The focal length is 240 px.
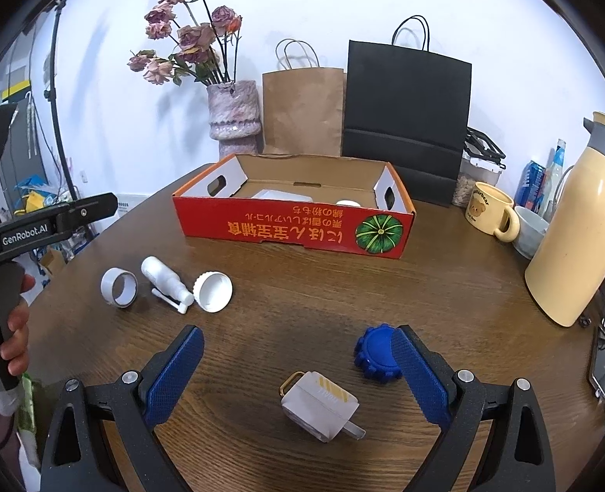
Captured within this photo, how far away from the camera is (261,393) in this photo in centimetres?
16.0

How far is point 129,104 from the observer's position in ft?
2.062

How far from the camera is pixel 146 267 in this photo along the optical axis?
240mm

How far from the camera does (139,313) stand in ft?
0.706

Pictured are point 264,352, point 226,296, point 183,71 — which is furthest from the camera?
point 183,71

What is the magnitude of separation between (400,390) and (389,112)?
449mm

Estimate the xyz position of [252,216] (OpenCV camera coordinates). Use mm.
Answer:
(-62, -37, 293)

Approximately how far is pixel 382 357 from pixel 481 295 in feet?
0.599

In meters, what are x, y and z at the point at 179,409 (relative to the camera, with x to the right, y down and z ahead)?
(-0.100, 0.131, 0.139)

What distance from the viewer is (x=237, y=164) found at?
0.472m

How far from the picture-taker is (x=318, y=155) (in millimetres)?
447

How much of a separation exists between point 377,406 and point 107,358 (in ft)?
0.859

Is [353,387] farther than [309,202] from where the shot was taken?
No

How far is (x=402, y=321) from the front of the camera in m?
0.217

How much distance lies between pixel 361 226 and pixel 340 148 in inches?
11.45

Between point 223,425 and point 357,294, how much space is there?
0.184m

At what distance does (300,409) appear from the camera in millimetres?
119

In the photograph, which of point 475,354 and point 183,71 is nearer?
point 475,354

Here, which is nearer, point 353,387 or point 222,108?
point 353,387

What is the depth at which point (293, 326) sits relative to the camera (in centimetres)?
21.5

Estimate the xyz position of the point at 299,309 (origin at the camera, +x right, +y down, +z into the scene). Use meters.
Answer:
(-0.003, 0.063, 0.233)

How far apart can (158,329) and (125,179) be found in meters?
1.033

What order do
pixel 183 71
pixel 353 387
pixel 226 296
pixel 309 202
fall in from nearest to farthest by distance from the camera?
pixel 353 387, pixel 226 296, pixel 309 202, pixel 183 71
